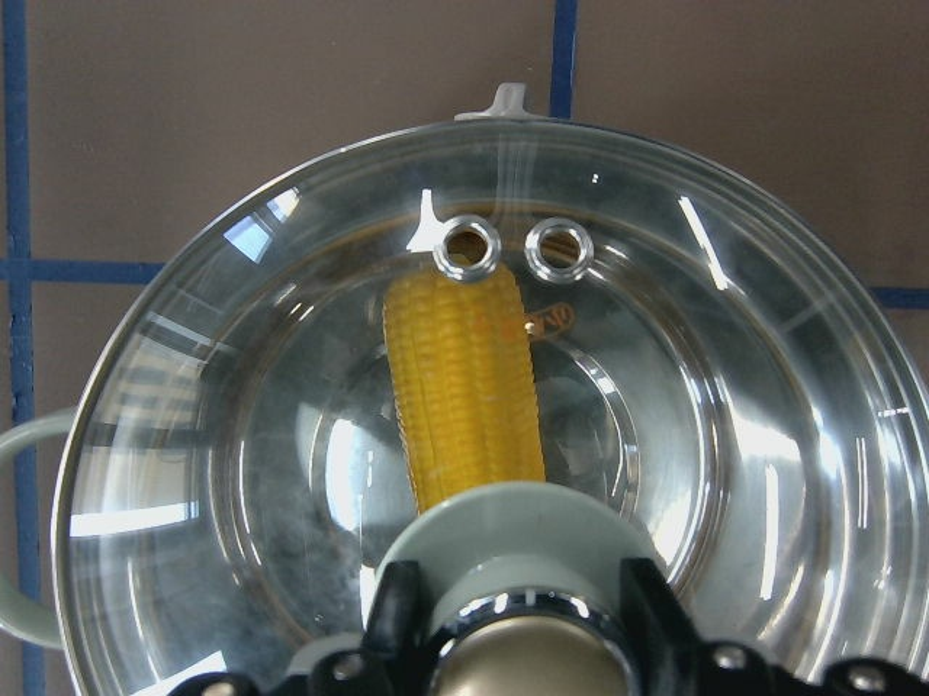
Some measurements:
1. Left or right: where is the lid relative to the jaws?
right
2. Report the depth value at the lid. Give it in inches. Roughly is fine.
9 in
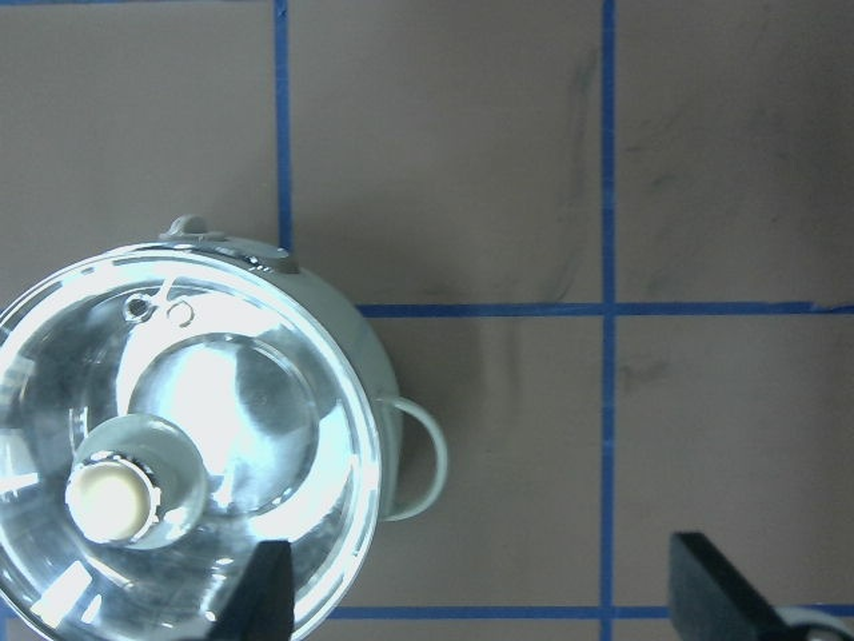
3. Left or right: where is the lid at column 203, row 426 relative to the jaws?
left
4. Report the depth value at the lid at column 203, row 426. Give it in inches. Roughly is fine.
16 in
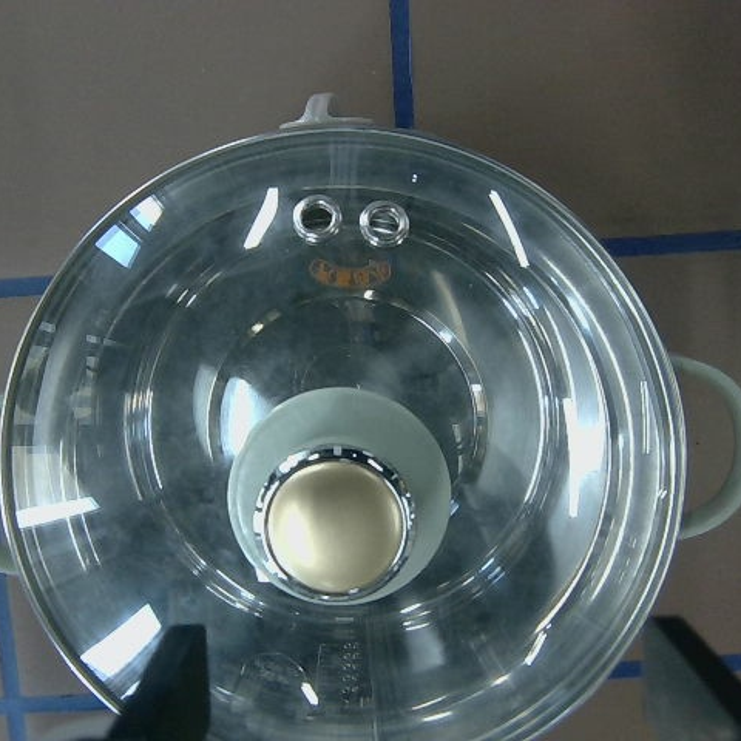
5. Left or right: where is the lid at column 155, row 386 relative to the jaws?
left
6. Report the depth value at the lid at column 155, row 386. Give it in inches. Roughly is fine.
11 in
